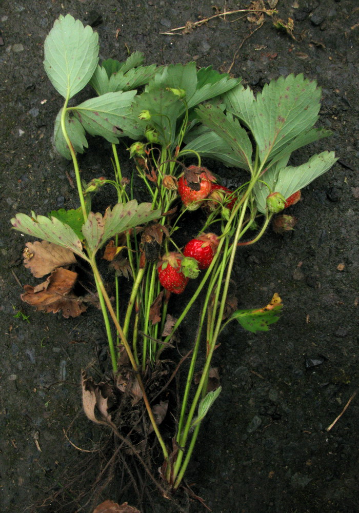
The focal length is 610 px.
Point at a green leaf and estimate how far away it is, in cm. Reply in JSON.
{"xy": [283, 113], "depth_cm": 29.0}
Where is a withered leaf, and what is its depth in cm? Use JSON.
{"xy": [56, 294], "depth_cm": 31.9}
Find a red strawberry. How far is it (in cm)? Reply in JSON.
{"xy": [195, 186], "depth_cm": 29.5}
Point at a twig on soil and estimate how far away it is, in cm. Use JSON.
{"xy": [217, 16], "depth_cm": 34.6}
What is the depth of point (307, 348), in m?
0.33
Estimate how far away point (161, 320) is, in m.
0.31
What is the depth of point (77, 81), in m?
0.31
